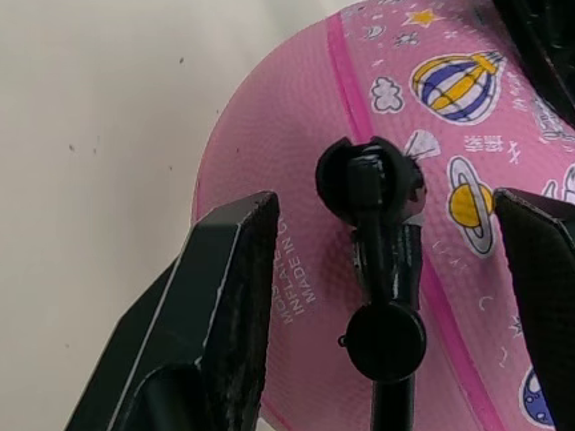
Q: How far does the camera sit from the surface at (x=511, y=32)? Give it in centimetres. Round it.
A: 12 centimetres
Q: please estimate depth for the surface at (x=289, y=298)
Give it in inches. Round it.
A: 5 inches
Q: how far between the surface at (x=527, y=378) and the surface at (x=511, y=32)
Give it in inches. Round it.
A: 3 inches
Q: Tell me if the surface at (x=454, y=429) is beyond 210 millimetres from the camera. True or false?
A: false
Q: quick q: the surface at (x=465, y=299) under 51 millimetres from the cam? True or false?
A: false
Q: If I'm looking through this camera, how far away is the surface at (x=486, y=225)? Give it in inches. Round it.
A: 4 inches
